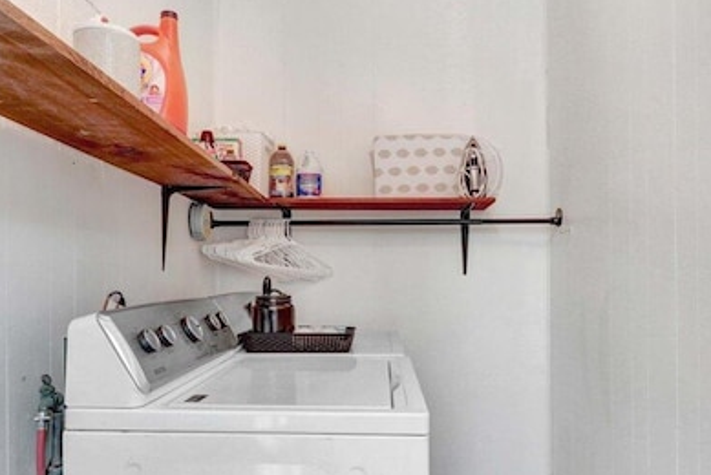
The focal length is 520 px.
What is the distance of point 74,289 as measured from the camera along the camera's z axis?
1316 mm

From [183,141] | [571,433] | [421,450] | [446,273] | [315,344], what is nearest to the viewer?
[421,450]

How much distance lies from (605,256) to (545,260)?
0.64m

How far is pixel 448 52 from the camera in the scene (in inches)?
101

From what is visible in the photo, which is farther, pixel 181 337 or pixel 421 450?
pixel 181 337

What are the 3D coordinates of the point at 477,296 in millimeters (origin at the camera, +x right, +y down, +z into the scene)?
(573, 287, 2414)

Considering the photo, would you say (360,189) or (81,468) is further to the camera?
(360,189)

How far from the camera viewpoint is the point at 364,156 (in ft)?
8.30

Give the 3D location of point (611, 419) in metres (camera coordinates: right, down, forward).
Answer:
(0.87, 0.62, 1.70)

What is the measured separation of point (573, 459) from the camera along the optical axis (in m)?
2.03

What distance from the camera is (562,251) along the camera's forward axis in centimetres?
225

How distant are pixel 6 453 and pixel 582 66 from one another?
2188mm

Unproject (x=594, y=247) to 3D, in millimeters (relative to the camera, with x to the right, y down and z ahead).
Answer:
(874, 44, 1894)

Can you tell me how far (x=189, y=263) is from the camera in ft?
7.12

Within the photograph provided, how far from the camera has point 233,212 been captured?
250 centimetres

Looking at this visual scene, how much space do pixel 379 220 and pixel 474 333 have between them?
69cm

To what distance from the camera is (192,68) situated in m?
2.30

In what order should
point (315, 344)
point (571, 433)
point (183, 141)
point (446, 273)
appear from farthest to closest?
point (446, 273) → point (571, 433) → point (315, 344) → point (183, 141)

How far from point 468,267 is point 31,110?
1.84 meters

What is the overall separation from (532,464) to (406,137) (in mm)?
1593

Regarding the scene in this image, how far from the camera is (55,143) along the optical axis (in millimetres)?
1274

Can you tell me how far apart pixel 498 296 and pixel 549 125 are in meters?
0.83
